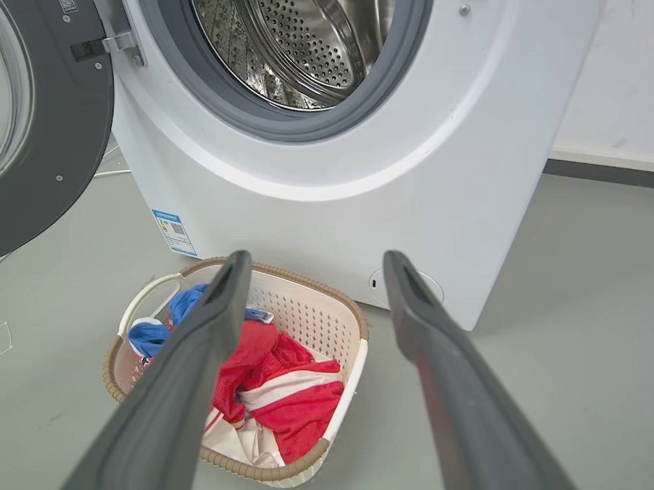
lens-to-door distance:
16.1 inches
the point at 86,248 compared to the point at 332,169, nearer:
The point at 332,169
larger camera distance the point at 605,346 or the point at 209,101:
The point at 605,346
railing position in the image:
Not found
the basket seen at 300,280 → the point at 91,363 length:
16.5 inches
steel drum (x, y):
314,47
